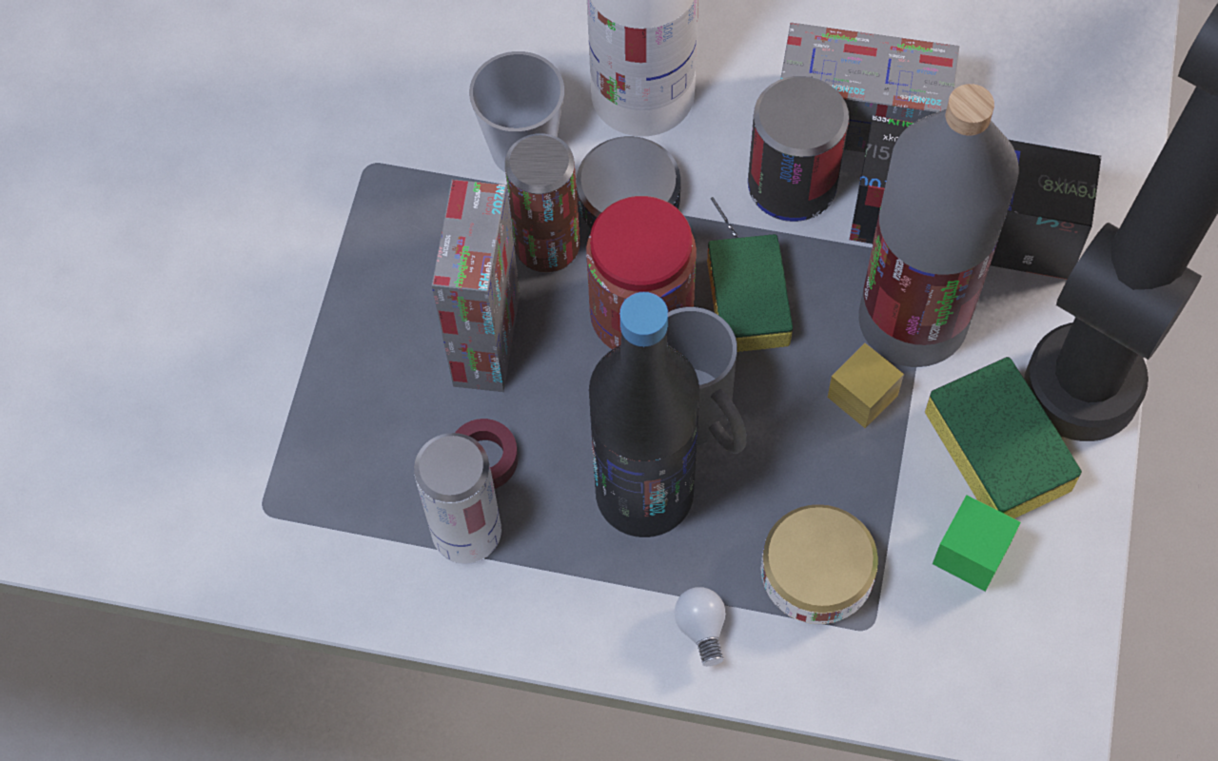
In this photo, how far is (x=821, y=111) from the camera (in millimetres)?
1528

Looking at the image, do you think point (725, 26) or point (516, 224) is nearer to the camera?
point (516, 224)

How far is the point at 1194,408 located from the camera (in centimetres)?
248.1

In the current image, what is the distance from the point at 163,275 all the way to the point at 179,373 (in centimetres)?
9.1

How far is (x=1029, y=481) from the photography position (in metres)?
1.472

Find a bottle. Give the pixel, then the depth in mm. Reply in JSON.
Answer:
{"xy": [644, 424], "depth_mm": 1319}

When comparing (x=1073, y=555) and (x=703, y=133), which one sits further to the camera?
(x=703, y=133)

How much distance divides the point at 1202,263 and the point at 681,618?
54.33 inches

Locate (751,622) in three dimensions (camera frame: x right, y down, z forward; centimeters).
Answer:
(10.6, 18.1, 146.8)

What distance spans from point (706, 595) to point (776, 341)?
22.8 cm

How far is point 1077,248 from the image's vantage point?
1539 mm

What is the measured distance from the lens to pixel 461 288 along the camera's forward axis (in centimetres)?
139.7

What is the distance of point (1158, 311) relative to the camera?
4.436 feet

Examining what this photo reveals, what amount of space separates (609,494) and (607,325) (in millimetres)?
150

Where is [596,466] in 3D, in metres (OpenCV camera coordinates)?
(-0.009, 0.063, 1.432)

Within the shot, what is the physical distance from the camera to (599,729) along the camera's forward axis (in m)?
2.319

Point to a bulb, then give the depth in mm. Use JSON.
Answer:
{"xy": [701, 622], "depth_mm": 1433}

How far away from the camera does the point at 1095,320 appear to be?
1.380 m

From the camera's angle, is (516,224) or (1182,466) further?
(1182,466)
